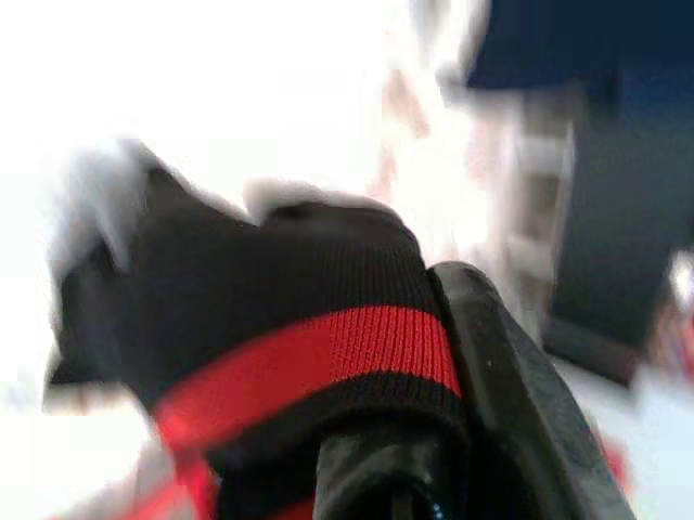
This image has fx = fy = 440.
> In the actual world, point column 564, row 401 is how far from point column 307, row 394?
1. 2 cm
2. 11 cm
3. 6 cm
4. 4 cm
4
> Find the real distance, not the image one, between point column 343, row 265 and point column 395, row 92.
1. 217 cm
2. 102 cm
2
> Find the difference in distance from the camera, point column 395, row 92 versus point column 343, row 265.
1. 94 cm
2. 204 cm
1
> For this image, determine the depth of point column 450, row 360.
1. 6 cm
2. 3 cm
1
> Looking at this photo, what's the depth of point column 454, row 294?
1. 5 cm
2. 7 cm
2
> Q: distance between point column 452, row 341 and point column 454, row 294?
1 cm
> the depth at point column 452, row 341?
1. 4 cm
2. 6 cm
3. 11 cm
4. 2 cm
2
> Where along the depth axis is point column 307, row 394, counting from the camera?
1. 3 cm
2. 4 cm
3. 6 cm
3
